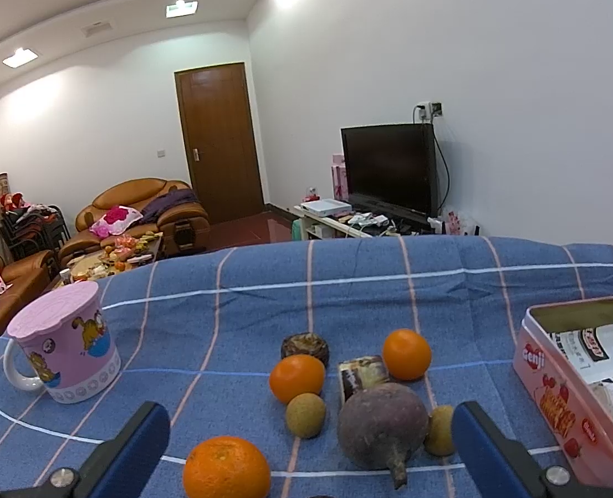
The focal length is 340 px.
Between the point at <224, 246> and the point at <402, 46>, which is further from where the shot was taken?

point at <224, 246>

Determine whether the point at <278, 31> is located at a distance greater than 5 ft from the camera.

Yep.

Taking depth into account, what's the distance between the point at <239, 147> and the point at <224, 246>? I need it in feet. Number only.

5.0

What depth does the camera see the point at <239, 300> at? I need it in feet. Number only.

1.0

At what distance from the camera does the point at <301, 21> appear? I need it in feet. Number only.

8.3

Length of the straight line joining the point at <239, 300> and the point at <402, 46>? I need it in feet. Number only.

5.9

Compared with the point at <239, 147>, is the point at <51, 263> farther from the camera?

Nope.

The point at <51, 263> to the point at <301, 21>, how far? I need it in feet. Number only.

10.5

